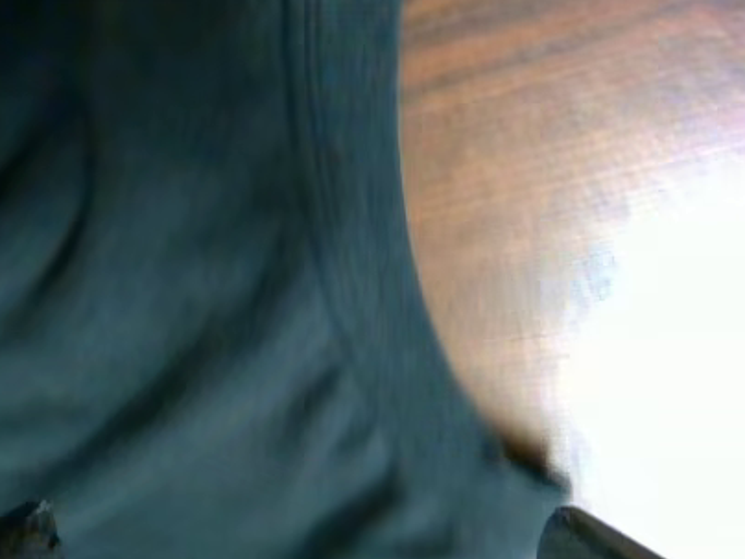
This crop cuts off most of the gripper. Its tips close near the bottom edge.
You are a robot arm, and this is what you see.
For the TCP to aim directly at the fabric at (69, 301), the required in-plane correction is 2.6 inches to the left and 0.2 inches up.
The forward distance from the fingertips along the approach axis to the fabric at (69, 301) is 3.2 inches.
